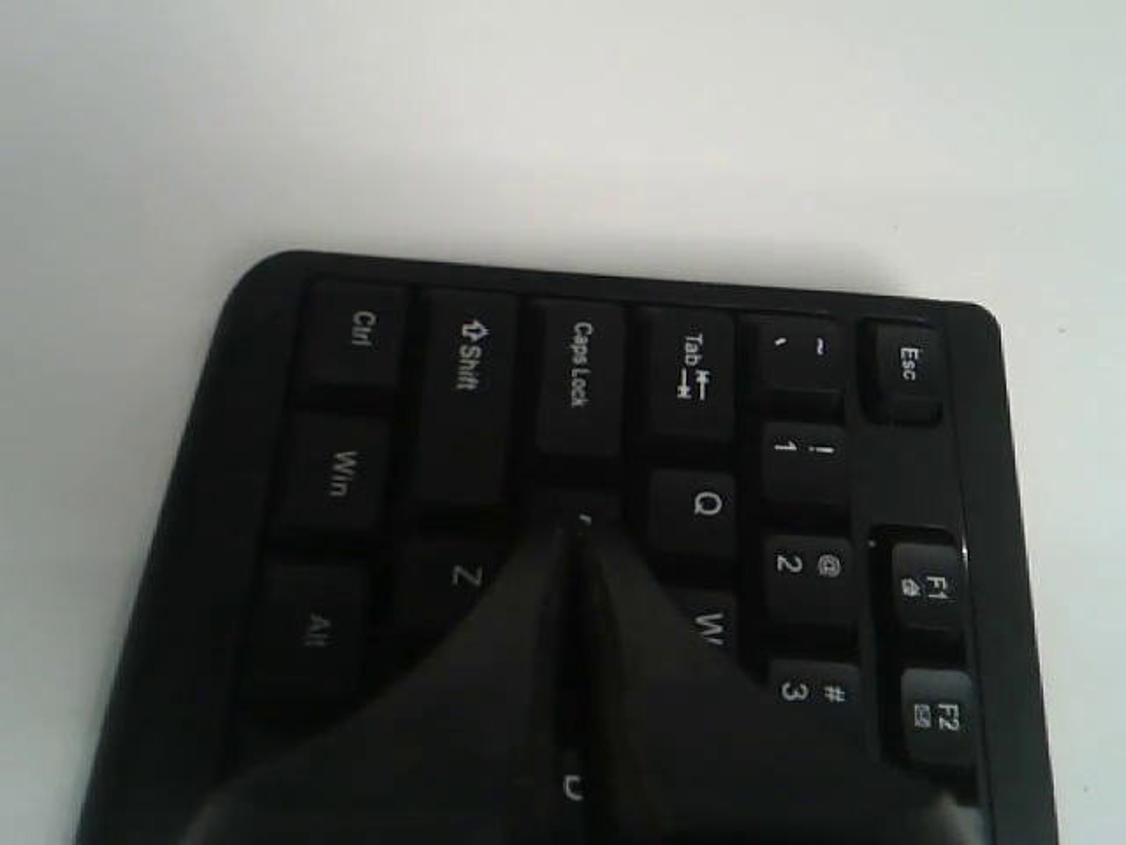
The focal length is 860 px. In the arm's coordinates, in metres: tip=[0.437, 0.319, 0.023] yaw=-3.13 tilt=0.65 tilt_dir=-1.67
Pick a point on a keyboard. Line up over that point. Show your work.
Keyboard: pixel (799, 449)
Going straight down, the gripper lands at: (550, 632)
Offset right in the image ≈ 0.039 m
Offset up in the image ≈ 0.030 m
Image right, in the arm's axes = (cos(yaw), sin(yaw)) = (cos(-3.13), sin(-3.13)) = (-1.000, -0.012)
Image up, in the arm's axes = (-sin(yaw), cos(yaw)) = (0.012, -1.000)
Move = offset right × image right + offset up × image up = 0.039 × (-1.000, -0.012) + 0.030 × (0.012, -1.000) = (-0.039, -0.030) m
Goal = tip + move = (0.437, 0.319) + (-0.039, -0.030) = (0.398, 0.289) m
Length of the move = √((-0.039)² + (-0.030)²) = 0.049 m
Lined up already (within 0.02 m)? 0.049 ≥ 0.02, so no
